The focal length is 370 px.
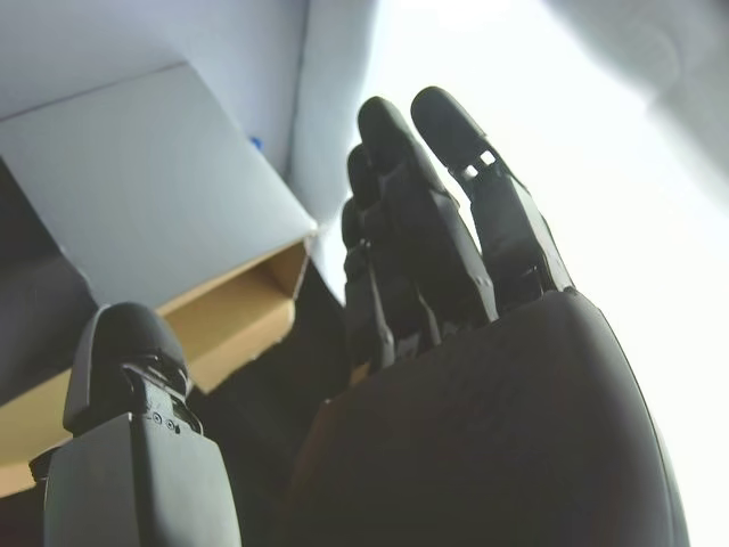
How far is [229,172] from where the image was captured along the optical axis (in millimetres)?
269

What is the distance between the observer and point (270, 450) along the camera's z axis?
33.57 inches

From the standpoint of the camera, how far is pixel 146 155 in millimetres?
253

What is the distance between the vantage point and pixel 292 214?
10.71 inches

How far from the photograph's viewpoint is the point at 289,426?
2.868 feet

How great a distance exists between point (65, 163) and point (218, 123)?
0.329 feet

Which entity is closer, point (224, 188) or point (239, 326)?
point (224, 188)

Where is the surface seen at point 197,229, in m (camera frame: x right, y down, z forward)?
(-0.126, -0.040, 0.246)

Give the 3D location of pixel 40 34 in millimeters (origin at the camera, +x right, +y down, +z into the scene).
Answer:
(-203, -149, 209)

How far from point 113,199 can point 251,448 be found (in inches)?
29.54

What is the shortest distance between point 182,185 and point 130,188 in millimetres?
31

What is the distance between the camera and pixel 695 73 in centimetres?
14.6

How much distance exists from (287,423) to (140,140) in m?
0.747

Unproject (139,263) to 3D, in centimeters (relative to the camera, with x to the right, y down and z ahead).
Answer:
(-15.2, -1.6, 22.7)

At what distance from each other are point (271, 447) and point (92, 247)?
745 millimetres

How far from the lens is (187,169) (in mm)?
259

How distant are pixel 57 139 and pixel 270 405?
74.0 cm

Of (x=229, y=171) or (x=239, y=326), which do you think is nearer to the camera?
(x=229, y=171)

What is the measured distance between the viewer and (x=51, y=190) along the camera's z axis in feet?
0.740

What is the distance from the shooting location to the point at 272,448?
85.5 cm
